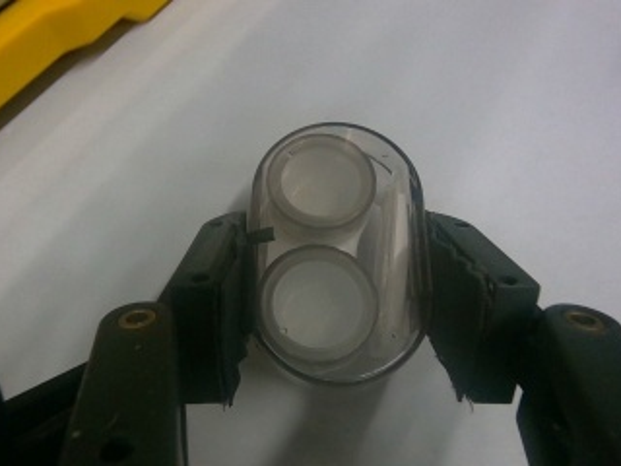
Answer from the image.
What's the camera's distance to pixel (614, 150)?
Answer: Maybe 143 millimeters.
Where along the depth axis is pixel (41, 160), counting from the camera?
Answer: The depth is 130 millimeters.
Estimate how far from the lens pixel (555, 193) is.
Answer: It's 135 millimeters away.
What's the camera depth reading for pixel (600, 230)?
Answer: The depth is 131 millimeters.
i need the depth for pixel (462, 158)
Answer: The depth is 139 millimeters.
